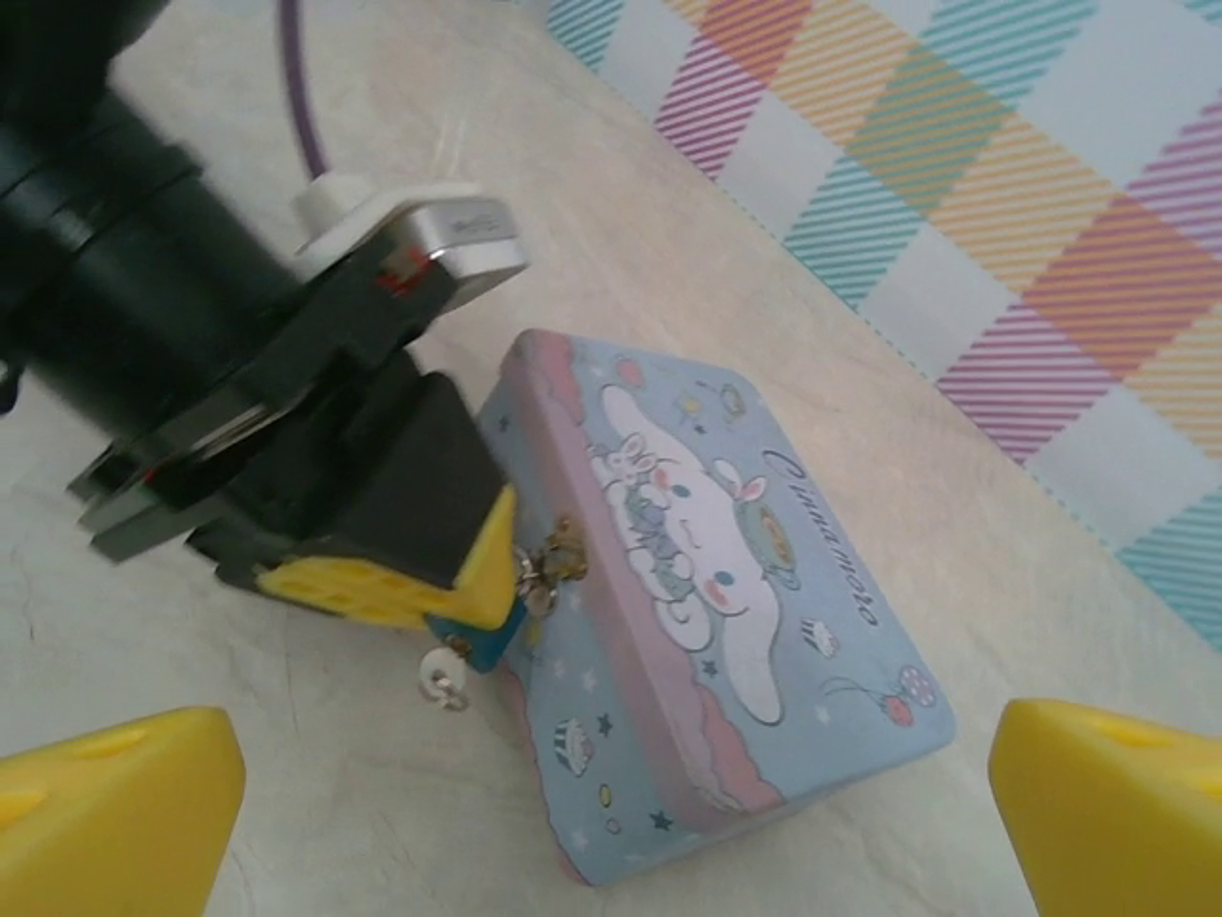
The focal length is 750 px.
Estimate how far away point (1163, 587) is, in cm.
51.6
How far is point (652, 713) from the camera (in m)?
0.20
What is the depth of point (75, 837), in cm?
6.7
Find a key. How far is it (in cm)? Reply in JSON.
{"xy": [445, 671], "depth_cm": 20.6}
